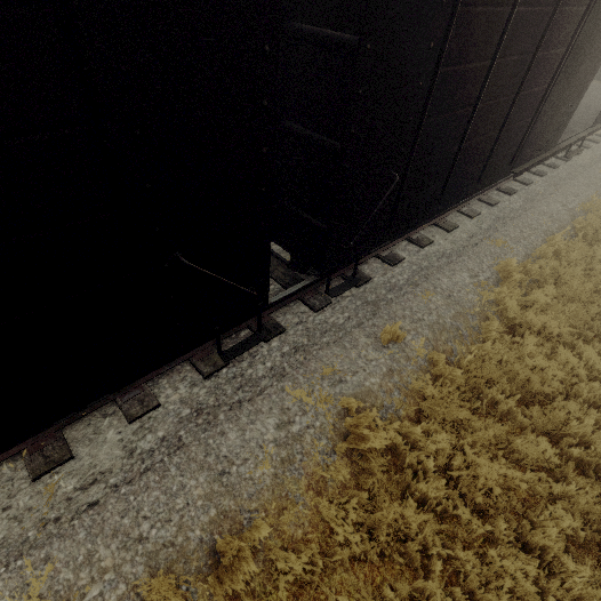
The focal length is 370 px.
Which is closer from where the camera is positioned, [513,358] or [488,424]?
[488,424]

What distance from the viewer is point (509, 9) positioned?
4.46 m

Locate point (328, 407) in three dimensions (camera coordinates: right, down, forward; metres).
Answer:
(0.37, 1.44, 4.82)

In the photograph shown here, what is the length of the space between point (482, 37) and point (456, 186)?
2.25m

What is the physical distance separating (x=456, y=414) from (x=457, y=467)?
684 millimetres

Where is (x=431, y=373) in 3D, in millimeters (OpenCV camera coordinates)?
(2035, 1157, 5738)

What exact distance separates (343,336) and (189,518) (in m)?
3.29

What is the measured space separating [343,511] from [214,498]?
1.44 meters

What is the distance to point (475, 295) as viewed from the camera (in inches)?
275

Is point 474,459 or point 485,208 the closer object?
point 474,459

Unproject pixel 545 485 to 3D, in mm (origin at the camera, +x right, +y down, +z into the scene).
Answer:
(3069, 2334, 4584)

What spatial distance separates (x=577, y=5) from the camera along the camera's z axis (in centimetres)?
570

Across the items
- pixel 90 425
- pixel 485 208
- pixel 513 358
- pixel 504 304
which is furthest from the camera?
pixel 485 208

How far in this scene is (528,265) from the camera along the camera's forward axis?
7680 mm

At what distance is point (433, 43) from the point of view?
12.6 ft

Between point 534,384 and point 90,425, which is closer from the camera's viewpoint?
point 90,425

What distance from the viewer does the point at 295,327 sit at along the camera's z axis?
5.64 metres

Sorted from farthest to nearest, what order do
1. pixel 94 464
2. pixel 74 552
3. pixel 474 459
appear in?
1. pixel 474 459
2. pixel 94 464
3. pixel 74 552

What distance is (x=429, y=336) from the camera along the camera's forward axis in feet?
19.9

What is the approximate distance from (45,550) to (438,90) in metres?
6.32

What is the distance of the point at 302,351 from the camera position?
5.39 meters

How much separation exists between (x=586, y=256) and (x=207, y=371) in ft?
30.2

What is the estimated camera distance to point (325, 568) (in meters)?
3.88
